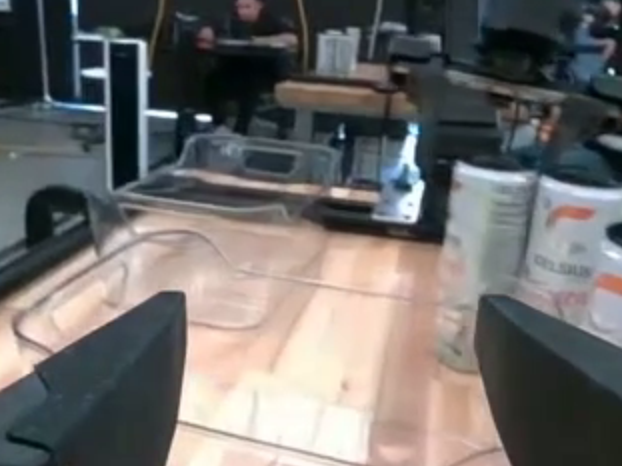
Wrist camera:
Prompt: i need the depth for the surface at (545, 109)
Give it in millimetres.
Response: About 484 mm.

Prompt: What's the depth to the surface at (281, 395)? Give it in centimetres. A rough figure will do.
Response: About 45 cm.

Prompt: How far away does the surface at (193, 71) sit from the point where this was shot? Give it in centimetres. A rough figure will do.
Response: About 459 cm.

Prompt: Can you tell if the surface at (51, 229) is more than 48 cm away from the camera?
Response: Yes.

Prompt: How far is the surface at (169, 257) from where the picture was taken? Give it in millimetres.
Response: About 634 mm.

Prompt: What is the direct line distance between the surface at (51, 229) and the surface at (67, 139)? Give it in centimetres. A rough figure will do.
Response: About 456 cm.

